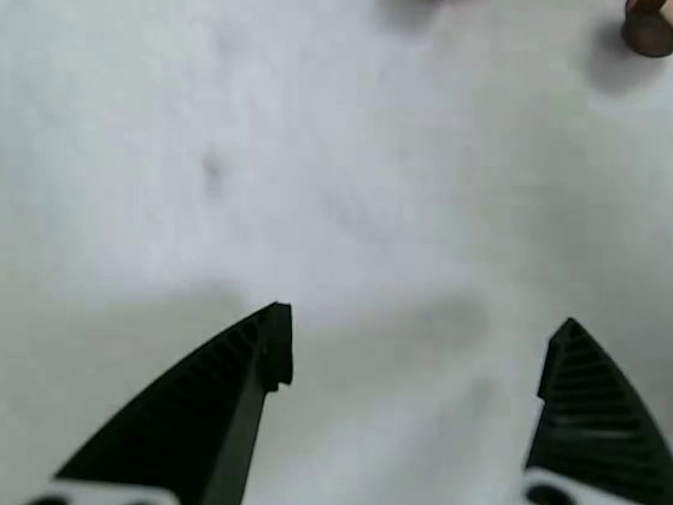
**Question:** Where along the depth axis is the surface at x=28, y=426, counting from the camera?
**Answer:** 138 mm

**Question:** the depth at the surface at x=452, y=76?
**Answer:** 146 mm

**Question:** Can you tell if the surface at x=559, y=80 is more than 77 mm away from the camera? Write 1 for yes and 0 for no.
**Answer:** 1

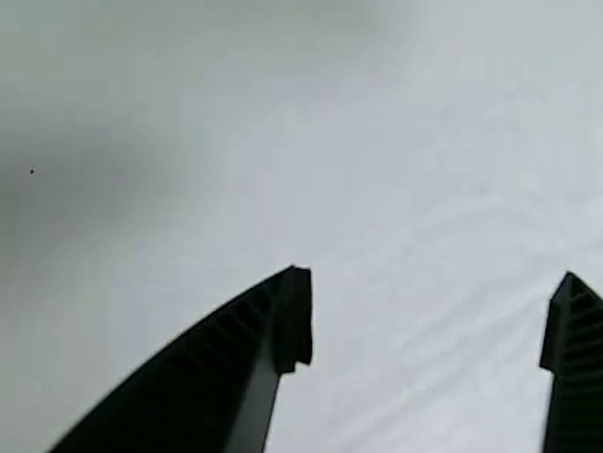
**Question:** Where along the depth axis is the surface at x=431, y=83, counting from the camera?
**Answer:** 211 mm

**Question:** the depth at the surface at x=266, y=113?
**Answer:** 208 mm

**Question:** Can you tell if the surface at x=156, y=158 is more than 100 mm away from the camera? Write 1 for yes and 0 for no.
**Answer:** 1

